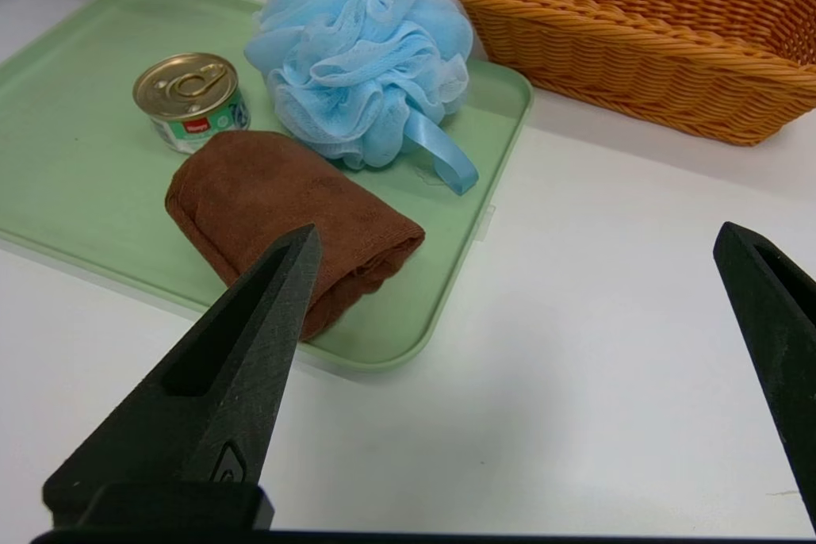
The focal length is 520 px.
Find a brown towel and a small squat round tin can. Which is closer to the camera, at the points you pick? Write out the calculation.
Brown towel: at (257, 188), depth ≈ 26.7 cm
Small squat round tin can: at (186, 93), depth ≈ 33.5 cm
Depths: 26.7 < 33.5
Closer: brown towel
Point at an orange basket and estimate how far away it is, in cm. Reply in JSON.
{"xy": [711, 53], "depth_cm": 30.6}
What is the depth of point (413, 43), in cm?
28.5
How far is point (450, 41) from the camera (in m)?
0.31
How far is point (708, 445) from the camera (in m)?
0.26
